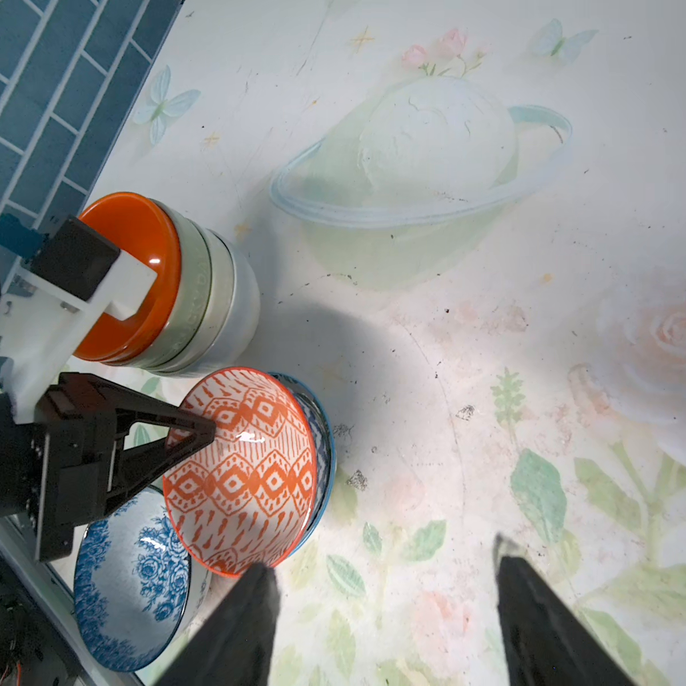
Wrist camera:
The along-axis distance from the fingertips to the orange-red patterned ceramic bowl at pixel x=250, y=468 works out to 14.1cm.
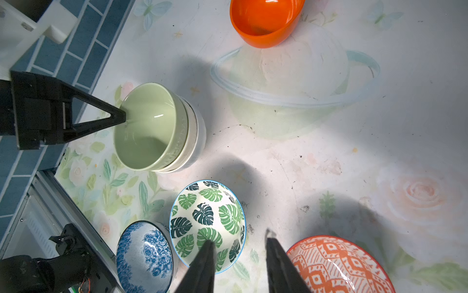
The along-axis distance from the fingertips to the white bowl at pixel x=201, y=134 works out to 17.5cm.
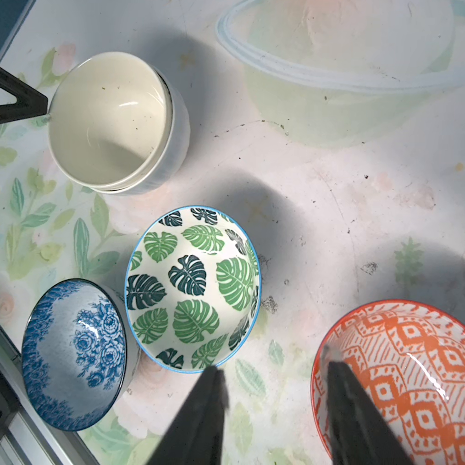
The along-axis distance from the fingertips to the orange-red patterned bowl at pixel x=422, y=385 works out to 8.6cm.
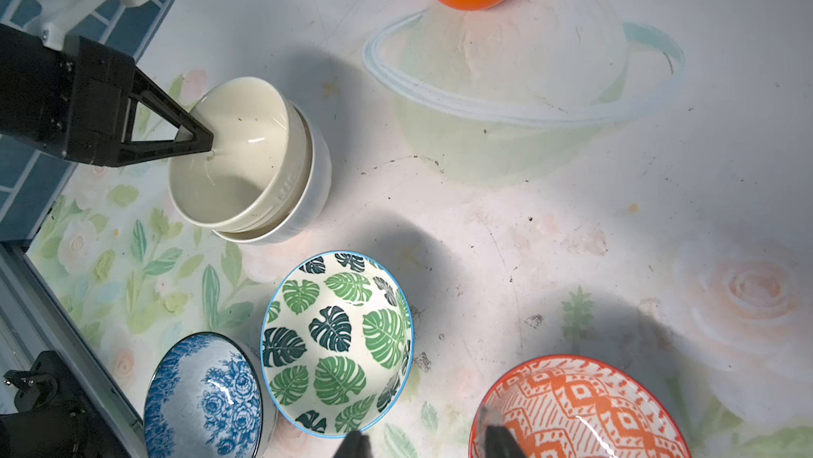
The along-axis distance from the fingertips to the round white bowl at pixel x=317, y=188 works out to 20.5cm.
